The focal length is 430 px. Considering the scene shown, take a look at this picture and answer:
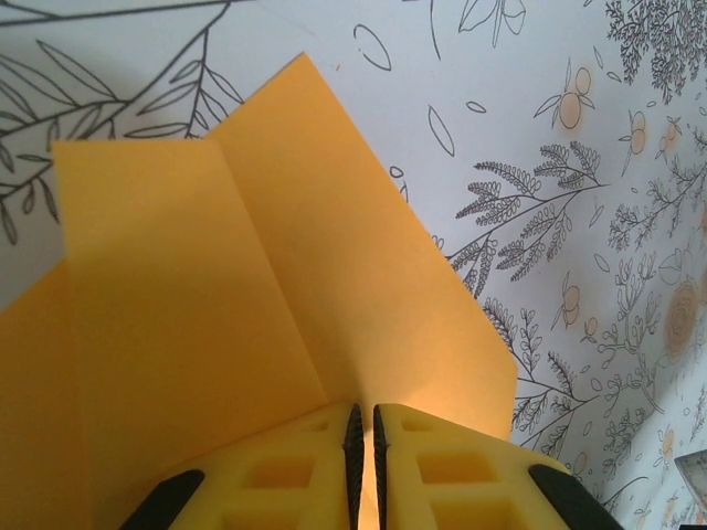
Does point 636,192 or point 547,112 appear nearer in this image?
point 547,112

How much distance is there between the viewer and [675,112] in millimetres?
172

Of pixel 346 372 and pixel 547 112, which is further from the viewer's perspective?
pixel 547 112

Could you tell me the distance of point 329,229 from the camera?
0.279 ft

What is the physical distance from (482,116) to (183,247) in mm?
78

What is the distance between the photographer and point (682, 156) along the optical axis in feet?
0.597

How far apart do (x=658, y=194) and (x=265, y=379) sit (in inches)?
6.93

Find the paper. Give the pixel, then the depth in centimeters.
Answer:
(273, 289), 7.9 centimeters

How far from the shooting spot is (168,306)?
68mm

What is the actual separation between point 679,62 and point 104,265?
0.211m

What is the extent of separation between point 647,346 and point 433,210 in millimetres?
148

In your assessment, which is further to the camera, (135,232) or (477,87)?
(477,87)

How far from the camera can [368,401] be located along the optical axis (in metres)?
0.095

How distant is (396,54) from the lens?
0.089m

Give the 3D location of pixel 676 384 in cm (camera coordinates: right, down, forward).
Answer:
(16.2, 6.1, 21.6)

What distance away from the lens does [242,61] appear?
7.1 cm

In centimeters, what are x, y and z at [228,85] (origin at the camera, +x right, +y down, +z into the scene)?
(-2.1, -3.0, 7.0)

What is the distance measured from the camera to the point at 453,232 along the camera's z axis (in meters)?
0.106
